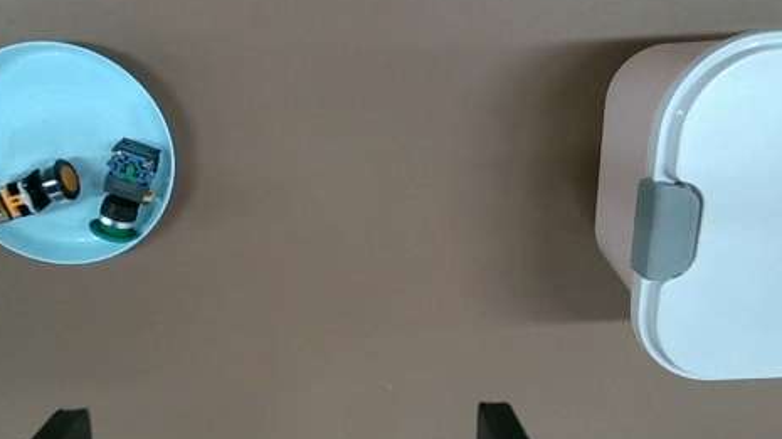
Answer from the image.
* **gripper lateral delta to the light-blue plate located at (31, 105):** 23.0 cm to the left
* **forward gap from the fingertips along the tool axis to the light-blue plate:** 36.4 cm
